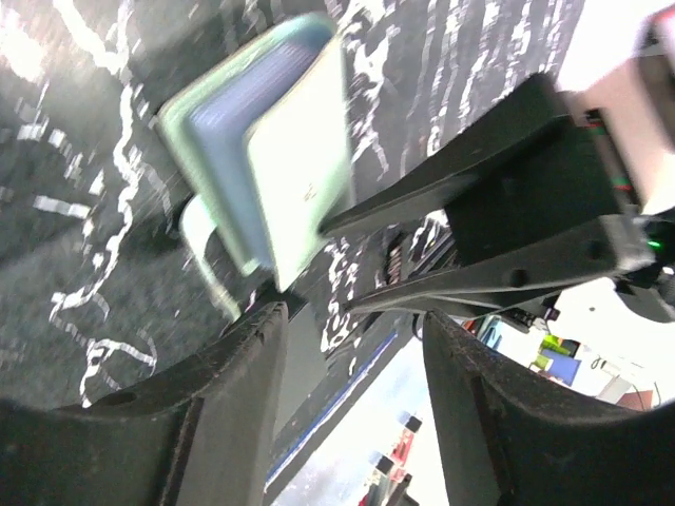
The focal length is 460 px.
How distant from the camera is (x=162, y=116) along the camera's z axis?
0.522 feet

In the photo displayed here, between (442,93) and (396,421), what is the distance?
0.634 metres

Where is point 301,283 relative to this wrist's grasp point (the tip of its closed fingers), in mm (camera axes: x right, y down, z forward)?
(-28, 0, 148)

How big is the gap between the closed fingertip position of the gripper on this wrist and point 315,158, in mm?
74

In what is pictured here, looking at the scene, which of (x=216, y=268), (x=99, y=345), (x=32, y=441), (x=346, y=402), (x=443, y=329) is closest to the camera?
(x=32, y=441)

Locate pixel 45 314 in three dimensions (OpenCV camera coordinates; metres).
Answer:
(-0.100, 0.021, 0.160)

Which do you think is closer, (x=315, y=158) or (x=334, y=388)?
(x=315, y=158)

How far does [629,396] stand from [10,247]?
1066mm

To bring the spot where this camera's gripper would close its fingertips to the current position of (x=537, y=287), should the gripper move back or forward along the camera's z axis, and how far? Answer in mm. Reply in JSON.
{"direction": "forward", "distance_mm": 36}

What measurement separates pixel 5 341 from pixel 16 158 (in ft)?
0.204

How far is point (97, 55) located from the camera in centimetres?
13.5

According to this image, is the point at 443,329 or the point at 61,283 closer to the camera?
the point at 443,329

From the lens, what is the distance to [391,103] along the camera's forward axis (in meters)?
0.287

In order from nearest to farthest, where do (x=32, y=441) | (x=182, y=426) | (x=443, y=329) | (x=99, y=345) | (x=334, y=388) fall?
(x=32, y=441), (x=182, y=426), (x=443, y=329), (x=99, y=345), (x=334, y=388)

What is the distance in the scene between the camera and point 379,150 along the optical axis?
0.986 feet

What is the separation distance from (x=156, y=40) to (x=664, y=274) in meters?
0.266

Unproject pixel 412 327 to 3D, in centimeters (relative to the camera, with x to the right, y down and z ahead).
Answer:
(9.1, 8.9, 54.3)

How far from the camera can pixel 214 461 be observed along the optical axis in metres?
0.076

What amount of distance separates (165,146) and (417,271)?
0.361 metres

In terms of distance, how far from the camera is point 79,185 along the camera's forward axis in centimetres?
14.8

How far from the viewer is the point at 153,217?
0.178 meters

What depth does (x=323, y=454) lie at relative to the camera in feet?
1.685

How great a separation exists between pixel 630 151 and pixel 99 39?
0.625 ft

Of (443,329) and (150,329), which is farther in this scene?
(150,329)

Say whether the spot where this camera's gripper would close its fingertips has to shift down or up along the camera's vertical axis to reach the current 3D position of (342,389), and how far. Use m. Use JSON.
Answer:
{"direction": "down", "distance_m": 0.122}

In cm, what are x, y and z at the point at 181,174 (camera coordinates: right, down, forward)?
(-6.0, -3.0, 17.9)

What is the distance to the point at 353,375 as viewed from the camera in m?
0.481
